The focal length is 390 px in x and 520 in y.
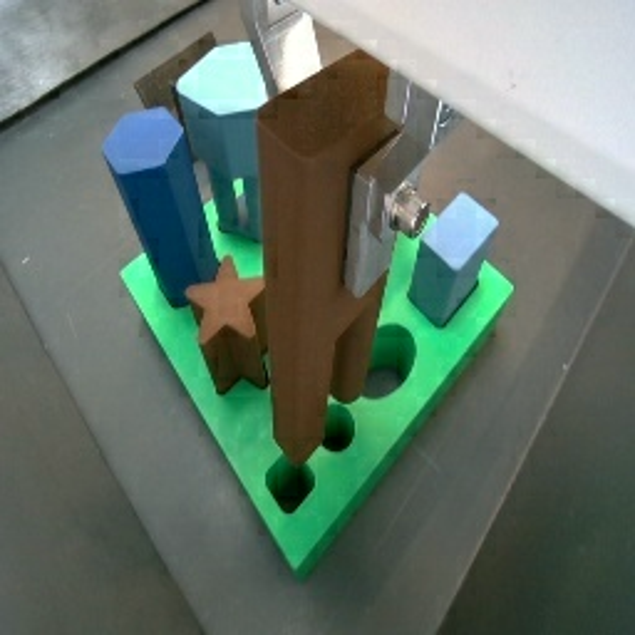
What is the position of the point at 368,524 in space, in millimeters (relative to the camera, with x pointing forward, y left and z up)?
(284, -43, -112)

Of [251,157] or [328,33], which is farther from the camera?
[328,33]

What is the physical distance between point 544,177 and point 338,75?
0.40 m

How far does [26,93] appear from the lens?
0.51 m

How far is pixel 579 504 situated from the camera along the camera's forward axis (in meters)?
0.22

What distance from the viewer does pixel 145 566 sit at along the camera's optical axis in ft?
0.86

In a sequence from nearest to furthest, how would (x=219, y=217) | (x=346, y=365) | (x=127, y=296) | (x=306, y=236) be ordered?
(x=306, y=236) → (x=346, y=365) → (x=219, y=217) → (x=127, y=296)

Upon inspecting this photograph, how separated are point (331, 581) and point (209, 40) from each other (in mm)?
505

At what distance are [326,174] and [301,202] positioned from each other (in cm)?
1.0

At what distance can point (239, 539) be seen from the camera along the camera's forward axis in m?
0.28

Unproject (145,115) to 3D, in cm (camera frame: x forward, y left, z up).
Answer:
(25.0, 10.7, 10.0)

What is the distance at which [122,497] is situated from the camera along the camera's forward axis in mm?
289

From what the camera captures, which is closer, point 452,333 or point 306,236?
point 306,236

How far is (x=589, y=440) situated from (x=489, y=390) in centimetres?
8.3

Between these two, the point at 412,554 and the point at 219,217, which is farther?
the point at 219,217

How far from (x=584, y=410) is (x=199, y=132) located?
30.9cm

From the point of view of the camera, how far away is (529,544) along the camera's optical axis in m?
0.23

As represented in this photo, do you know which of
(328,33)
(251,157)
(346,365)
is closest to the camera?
(346,365)

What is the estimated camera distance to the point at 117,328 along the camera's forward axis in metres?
0.36

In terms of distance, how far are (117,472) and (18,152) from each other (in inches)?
14.50

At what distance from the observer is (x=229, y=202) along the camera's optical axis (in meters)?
0.32

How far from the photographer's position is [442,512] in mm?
285

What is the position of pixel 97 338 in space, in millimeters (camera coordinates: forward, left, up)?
(360, 198, -13)
